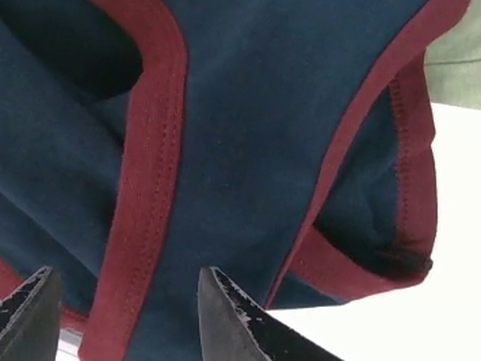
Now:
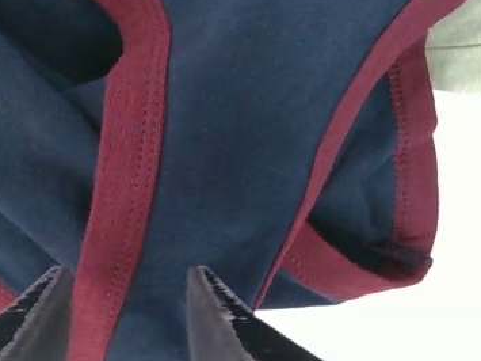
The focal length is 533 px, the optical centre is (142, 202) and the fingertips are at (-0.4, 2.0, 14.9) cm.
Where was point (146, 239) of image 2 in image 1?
[165, 242]
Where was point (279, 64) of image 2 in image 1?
[287, 81]
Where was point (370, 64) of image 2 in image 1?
[371, 80]
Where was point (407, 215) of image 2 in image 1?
[408, 220]
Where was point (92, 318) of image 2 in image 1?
[114, 316]
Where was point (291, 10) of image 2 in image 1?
[298, 31]
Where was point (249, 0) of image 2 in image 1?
[260, 23]
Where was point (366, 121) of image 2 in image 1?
[368, 132]
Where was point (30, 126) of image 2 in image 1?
[59, 139]
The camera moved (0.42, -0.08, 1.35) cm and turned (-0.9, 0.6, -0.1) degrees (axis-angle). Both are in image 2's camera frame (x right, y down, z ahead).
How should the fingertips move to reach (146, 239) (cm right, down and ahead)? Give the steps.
Match in image 1: (165, 242)
Lens distortion: small
With the camera's turn undone = (165, 242) rotated by (0.9, -0.6, 0.1) degrees = (159, 234)
Disparity in x = 159 - 146 = 13 px
Pixels from centre = 159 - 142 = 17 px
Depth = (focal length * move right - pixels from centre * move ahead) / disparity = (533 * 0.42 - 17 * 1.35) / 13 = (223.86 - 22.95) / 13 = 200.91 / 13 = 15.5 cm
Right of the camera = (x - centre x) * depth / focal length = (146 - 142) * 15.5 / 533 = 0.1 cm
Down from the camera = (y - centre y) * depth / focal length = (239 - 202) * 15.5 / 533 = 1.1 cm
Offset = (right, down, depth) - fingertips = (0.1, 1.1, 15.5) - (-0.4, 2.0, 14.9) = (0.5, -0.9, 0.6) cm
Would closing now pinch that exact spot? maybe
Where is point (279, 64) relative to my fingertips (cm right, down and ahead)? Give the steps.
Match in image 1: (287, 81)
Lens distortion: small
With the camera's turn undone = (287, 81) rotated by (0.9, -0.6, 0.1) degrees = (282, 73)
Disparity in y = 73 - 64 = 9 px, too small to triangulate
Depth by eye ≈ 14.6 cm
Right of the camera = (x - centre x) * depth / focal length = (279 - 142) * 14.6 / 533 = 3.8 cm
Down from the camera = (y - centre y) * depth / focal length = (64 - 202) * 14.6 / 533 = -3.8 cm
Offset = (right, down, depth) - fingertips = (3.8, -3.8, 14.6) - (-0.4, 2.0, 14.9) = (4.2, -5.8, -0.3) cm
Would closing now pinch that exact spot? no
